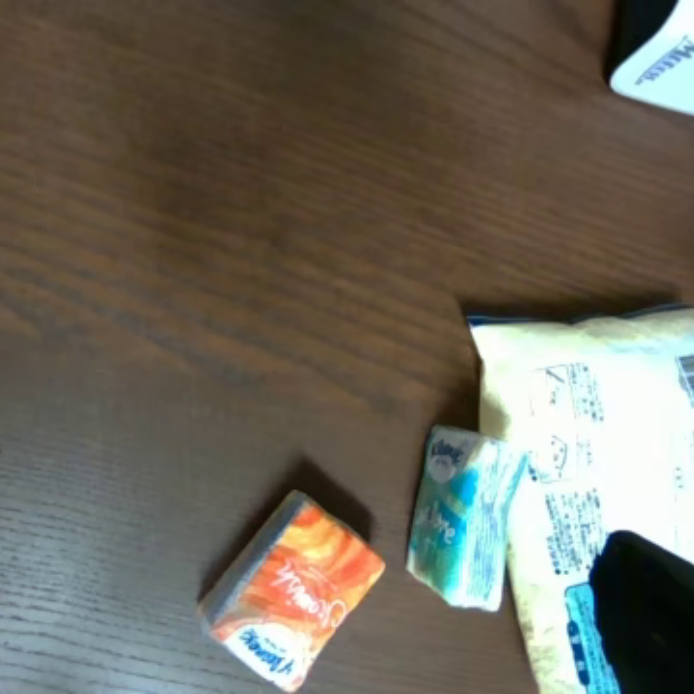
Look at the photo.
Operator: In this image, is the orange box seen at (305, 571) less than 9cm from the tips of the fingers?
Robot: no
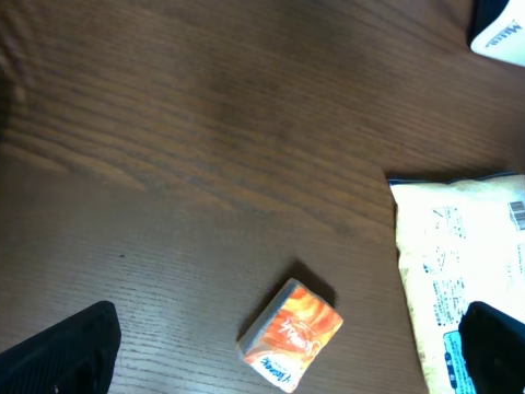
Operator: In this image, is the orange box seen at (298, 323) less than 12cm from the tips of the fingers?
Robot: no
